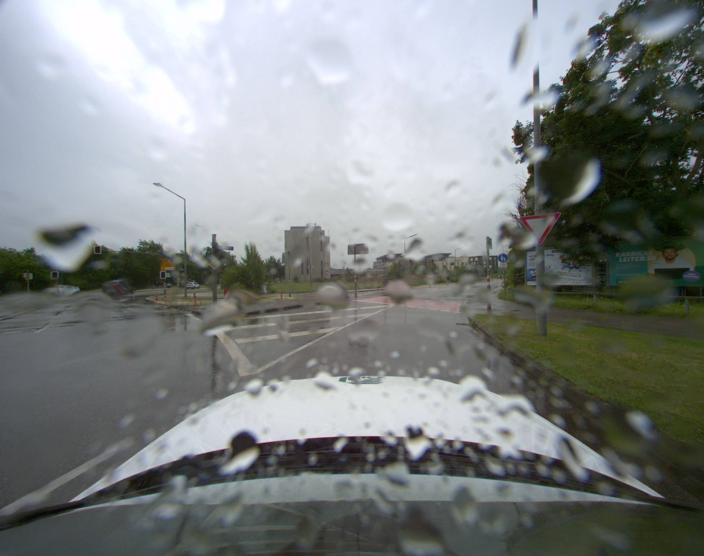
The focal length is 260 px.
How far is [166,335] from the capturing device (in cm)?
3306

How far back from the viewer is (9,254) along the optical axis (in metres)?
44.4

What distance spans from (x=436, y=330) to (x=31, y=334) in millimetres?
11836

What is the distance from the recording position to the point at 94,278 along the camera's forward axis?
211 ft

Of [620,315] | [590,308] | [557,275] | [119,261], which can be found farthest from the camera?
[119,261]

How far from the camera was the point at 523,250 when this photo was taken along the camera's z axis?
65.6ft

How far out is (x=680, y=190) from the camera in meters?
13.9

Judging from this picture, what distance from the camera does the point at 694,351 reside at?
5.31 m

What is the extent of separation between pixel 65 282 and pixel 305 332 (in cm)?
7075

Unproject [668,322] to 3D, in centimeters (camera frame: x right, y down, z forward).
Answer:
(972, 142, 821)

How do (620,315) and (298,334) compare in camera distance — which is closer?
(298,334)

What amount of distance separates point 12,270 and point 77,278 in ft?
41.5

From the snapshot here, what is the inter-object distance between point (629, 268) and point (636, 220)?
2841 mm

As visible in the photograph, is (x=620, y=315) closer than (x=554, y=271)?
Yes

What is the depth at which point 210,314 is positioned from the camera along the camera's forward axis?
10.9m

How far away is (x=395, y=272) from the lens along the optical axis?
191 ft

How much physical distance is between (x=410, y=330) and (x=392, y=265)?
5226 centimetres

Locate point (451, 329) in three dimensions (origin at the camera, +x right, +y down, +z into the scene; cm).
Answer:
(293, 161, 814)

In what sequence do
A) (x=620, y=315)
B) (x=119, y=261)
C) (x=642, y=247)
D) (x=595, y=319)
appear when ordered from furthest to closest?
(x=119, y=261) → (x=642, y=247) → (x=620, y=315) → (x=595, y=319)

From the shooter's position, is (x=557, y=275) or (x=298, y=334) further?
(x=557, y=275)

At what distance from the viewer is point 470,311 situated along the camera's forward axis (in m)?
12.4

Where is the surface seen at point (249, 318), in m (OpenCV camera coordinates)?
(-4.56, 1.75, 11.19)

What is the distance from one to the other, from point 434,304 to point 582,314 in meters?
6.58
